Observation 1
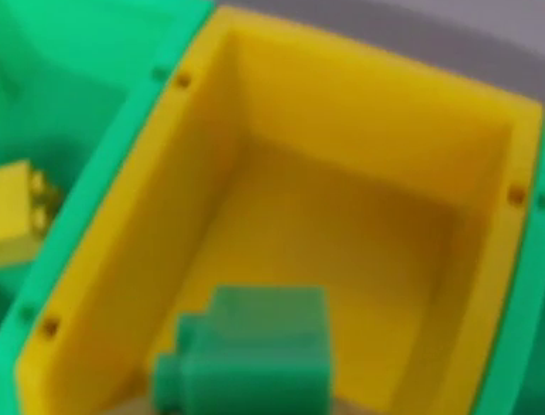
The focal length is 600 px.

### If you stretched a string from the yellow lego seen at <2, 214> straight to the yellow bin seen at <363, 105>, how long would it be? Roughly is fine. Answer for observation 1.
roughly 148 millimeters

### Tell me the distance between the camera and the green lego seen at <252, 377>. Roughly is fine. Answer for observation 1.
roughly 72 millimeters

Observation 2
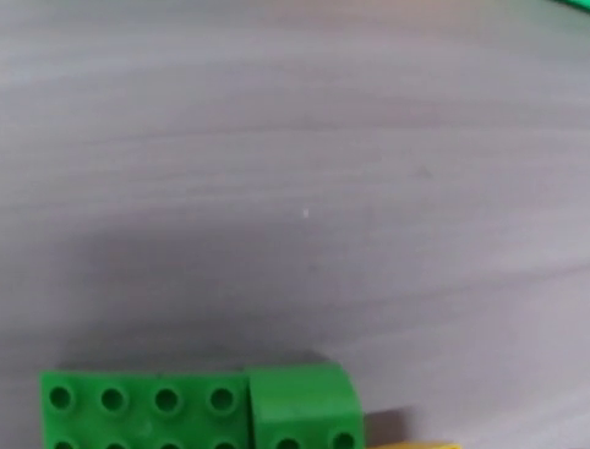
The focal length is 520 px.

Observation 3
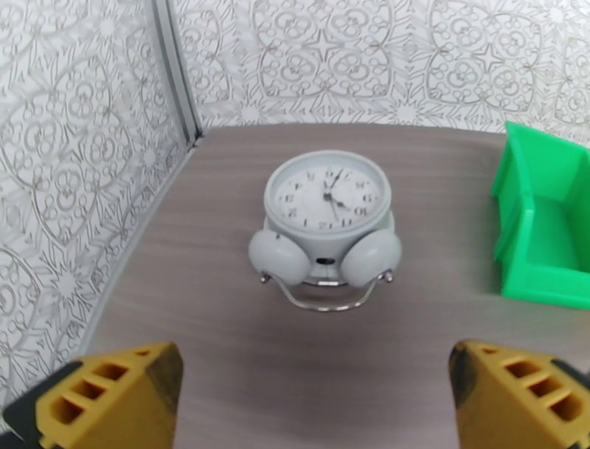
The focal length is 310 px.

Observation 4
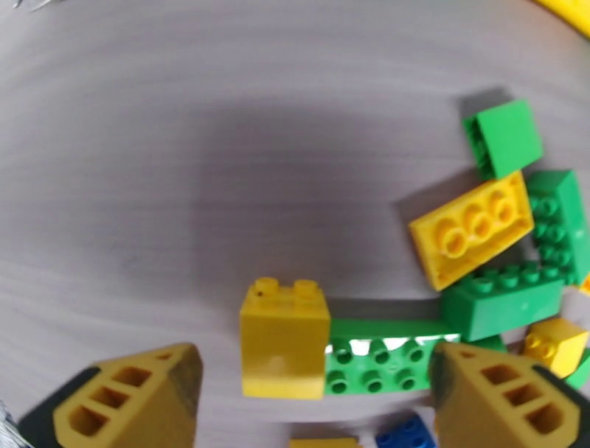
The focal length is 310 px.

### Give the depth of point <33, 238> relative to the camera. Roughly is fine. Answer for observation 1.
roughly 226 millimeters

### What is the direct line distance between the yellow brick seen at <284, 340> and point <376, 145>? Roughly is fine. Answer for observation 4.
roughly 87 millimeters

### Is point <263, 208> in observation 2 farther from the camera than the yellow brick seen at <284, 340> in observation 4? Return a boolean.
true

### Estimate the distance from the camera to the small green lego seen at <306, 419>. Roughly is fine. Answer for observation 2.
roughly 136 millimeters

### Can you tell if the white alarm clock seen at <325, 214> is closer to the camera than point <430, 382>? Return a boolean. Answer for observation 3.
false

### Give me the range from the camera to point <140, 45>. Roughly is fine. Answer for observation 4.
roughly 117 millimeters

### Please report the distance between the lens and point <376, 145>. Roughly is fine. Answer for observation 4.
roughly 129 millimeters

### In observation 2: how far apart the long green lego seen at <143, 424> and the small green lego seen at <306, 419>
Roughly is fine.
roughly 47 millimeters

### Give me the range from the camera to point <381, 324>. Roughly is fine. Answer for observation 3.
roughly 212 millimeters

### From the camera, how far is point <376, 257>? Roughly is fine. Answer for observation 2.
roughly 183 millimeters

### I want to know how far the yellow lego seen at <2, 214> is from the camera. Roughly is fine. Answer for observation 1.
roughly 224 millimeters

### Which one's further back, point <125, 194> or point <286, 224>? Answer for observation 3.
point <125, 194>

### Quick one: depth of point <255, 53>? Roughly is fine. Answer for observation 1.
roughly 205 millimeters

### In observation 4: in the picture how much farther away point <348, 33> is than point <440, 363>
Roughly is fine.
roughly 39 millimeters

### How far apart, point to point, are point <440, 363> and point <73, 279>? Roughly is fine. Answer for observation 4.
roughly 176 millimeters

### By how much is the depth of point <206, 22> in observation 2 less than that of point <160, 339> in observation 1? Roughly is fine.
42 millimeters

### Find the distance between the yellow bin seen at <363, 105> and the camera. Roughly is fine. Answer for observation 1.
roughly 208 millimeters

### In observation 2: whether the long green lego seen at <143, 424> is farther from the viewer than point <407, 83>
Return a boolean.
false

